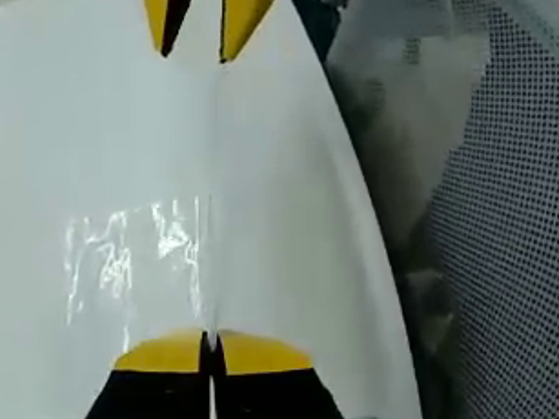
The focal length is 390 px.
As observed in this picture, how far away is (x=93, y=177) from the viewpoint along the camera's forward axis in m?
0.32

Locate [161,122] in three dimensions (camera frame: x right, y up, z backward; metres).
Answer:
(-0.112, 0.081, -0.346)

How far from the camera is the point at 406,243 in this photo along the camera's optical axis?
0.903 ft

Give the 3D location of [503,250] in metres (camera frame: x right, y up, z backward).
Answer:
(0.138, -0.030, -0.207)

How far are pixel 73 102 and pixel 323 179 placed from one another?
29.8cm

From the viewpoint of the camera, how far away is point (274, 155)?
12.26 inches

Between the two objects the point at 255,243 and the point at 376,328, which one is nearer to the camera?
the point at 376,328

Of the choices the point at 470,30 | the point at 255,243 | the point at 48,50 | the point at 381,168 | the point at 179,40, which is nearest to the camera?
the point at 470,30

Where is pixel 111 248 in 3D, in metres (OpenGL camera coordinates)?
(-0.130, -0.034, -0.283)

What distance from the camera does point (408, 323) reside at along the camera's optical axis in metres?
0.24

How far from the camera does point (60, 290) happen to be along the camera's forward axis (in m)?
0.27

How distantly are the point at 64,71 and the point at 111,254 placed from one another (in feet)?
0.96

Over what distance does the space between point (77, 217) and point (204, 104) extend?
0.523 ft

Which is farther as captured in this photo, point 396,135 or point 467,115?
point 396,135

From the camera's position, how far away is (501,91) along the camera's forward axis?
0.668ft

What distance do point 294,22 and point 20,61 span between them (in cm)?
42.1

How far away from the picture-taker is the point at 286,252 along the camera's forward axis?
0.882 feet

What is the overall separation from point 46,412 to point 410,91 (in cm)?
36.1

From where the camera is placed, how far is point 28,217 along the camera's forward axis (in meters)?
0.31

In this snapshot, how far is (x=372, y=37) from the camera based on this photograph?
300mm

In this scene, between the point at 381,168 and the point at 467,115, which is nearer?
the point at 467,115

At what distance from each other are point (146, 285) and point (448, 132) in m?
0.24

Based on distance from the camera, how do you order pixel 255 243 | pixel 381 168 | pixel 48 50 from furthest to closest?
pixel 48 50
pixel 381 168
pixel 255 243
